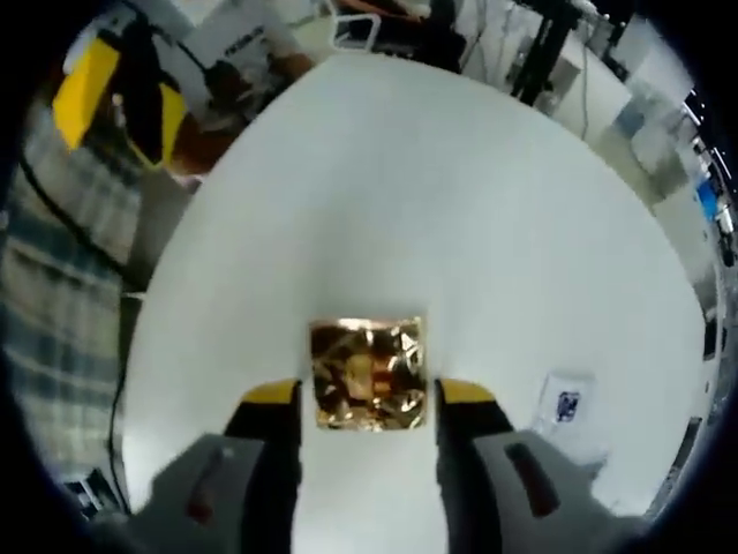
From the look of it, the spot at pixel 496,371 is 4.7 in from the camera.
From the look of it, the spot at pixel 560,316 is 5.0 in from the camera.
From the look of it, the spot at pixel 537,251 is 5.5 in from the camera.
